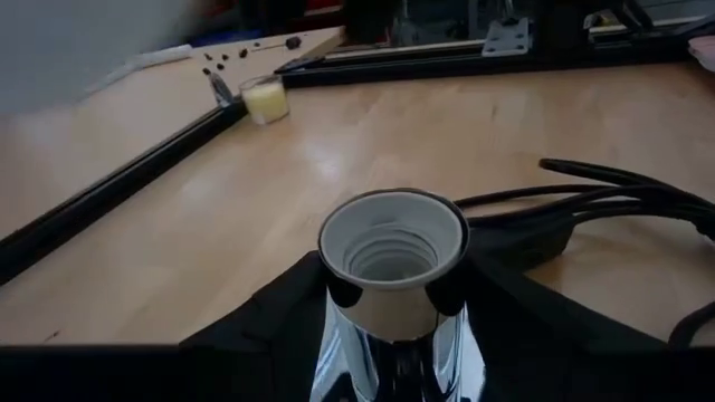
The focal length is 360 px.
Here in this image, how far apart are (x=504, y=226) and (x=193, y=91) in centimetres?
58.7

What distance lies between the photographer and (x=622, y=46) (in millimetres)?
370

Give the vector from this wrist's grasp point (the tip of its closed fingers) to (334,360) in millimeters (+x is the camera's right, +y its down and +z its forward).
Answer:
(-21, 50, 49)

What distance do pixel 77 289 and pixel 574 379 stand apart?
28.3 cm

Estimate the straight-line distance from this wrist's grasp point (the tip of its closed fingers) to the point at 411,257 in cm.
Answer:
0.7

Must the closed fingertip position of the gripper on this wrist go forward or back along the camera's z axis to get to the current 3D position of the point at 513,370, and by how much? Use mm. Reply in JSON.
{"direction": "back", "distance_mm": 33}

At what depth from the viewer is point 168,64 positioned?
3.034 ft

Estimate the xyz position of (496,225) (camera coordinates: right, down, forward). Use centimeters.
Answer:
(7.0, 1.1, 18.4)

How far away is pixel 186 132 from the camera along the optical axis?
400mm

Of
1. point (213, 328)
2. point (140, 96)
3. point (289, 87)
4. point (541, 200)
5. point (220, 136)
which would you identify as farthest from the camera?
point (140, 96)

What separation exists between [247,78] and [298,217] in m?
0.436

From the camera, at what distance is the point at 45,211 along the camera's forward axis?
322mm

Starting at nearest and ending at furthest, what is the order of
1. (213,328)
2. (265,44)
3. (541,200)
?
(213,328) < (541,200) < (265,44)

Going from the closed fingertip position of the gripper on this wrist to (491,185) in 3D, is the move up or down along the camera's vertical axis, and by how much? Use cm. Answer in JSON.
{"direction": "up", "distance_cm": 3.1}

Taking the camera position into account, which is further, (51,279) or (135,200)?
(135,200)

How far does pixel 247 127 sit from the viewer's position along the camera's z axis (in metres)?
0.429

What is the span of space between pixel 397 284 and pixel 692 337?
0.451ft

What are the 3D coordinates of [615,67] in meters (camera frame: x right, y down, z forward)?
(0.269, -0.143, 0.378)

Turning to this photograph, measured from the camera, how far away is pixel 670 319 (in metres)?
0.148

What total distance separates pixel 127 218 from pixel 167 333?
0.155 metres

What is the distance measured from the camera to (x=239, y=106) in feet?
1.478

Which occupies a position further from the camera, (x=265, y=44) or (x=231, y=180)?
(x=265, y=44)

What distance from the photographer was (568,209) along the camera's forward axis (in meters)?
0.186

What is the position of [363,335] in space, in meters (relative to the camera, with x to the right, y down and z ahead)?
(0.001, 0.035, 0.096)

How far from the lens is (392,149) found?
31.6 centimetres

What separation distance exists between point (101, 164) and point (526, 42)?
0.504m
